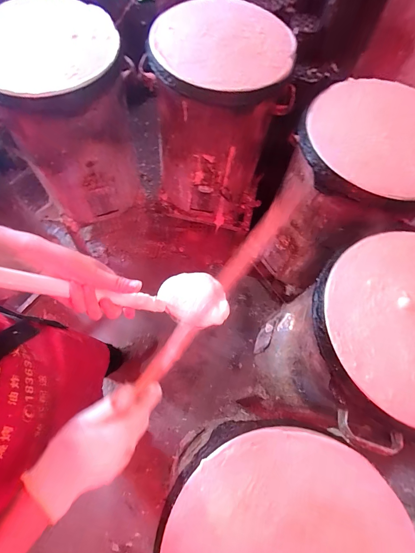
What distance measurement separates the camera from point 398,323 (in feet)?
1.750

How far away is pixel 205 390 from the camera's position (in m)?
1.198

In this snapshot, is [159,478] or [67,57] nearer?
[67,57]

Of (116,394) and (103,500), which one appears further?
(103,500)

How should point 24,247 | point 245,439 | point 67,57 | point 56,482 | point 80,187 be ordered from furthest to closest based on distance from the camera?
1. point 80,187
2. point 67,57
3. point 245,439
4. point 24,247
5. point 56,482

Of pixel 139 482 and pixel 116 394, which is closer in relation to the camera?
pixel 116 394

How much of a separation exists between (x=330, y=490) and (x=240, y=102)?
84.3cm

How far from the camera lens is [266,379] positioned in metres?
0.886

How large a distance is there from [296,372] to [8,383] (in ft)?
1.926

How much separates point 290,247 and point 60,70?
30.58 inches

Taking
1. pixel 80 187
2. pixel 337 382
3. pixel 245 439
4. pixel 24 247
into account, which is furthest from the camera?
pixel 80 187

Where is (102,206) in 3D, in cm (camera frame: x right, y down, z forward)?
(-39.5, -25.2, 107.3)

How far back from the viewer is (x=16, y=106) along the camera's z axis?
2.362 feet

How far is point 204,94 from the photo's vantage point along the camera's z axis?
75.6 centimetres

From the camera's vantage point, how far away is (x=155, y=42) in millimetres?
771

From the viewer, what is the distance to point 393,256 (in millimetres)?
590

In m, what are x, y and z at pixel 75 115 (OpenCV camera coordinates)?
(-0.349, -0.415, 0.772)

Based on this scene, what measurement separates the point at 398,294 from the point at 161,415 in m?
0.991

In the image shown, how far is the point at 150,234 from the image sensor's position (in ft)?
4.768

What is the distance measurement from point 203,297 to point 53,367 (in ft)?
0.919

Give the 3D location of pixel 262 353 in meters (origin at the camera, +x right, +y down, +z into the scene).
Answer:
(0.170, 0.251, 0.891)

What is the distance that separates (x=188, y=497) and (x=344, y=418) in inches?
14.09

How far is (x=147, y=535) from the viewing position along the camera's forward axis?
964 mm
